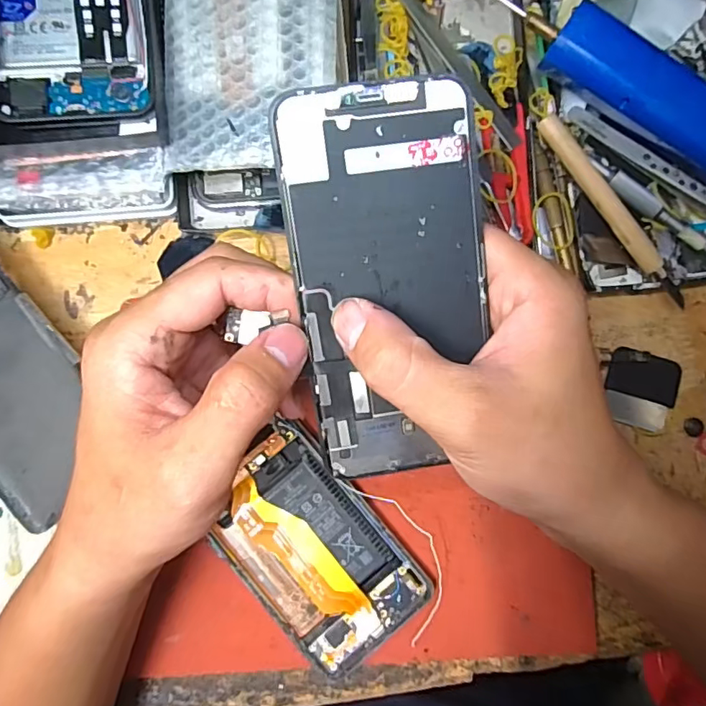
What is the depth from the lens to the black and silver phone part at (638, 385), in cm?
28.7
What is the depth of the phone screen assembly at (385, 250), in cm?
19.2
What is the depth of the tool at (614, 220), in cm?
27.7
